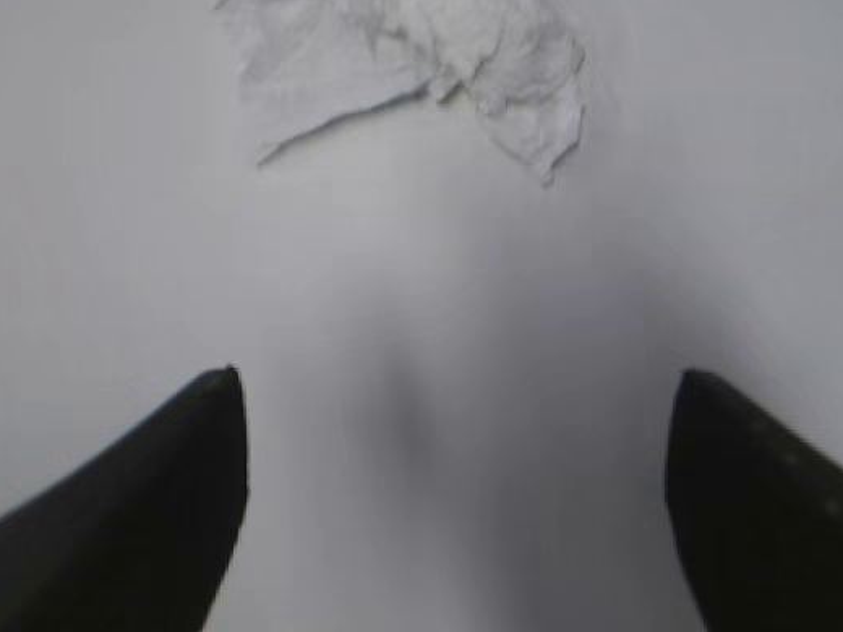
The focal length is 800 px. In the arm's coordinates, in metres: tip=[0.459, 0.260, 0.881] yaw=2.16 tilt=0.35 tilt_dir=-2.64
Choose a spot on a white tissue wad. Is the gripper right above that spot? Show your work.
White tissue wad: at (344, 28)
Where the gripper would land: (435, 330)
Gap right in the image ≈ -0.027 m
Gap up in the image ≈ 0.088 m
Image right, in the arm's axes = (cos(yaw), sin(yaw)) = (cos(2.16), sin(2.16)) = (-0.556, 0.831)
Image up, in the arm's axes = (-sin(yaw), cos(yaw)) = (-0.831, -0.556)
Move = gap right × image right + gap up × image up = -0.027 × (-0.556, 0.831) + 0.088 × (-0.831, -0.556) = (-0.058, -0.071) m
Goal = tip + move = (0.459, 0.260) + (-0.058, -0.071) = (0.401, 0.189) m
Distance to move = √((-0.058)² + (-0.071)²) = 0.092 m
Lined up (within 0.02 m)? 0.092 ≥ 0.02, so no
